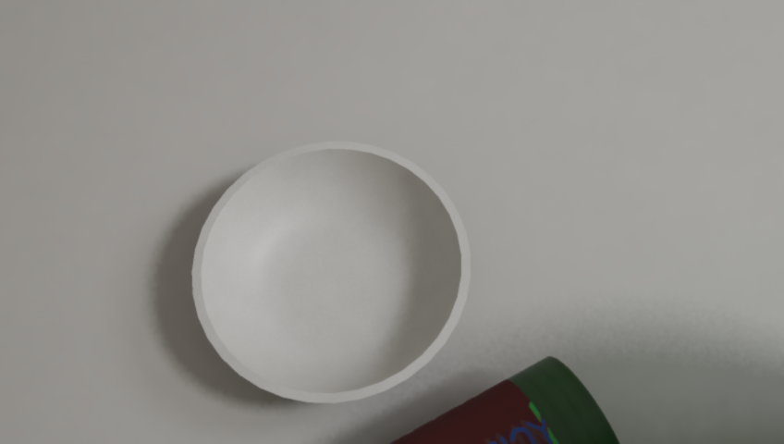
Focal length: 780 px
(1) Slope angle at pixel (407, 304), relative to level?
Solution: Around 21°
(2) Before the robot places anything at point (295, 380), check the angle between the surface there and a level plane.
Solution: Around 57°
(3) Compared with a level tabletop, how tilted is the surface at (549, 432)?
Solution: Around 3°
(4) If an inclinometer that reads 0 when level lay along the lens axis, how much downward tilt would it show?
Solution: Around 66°
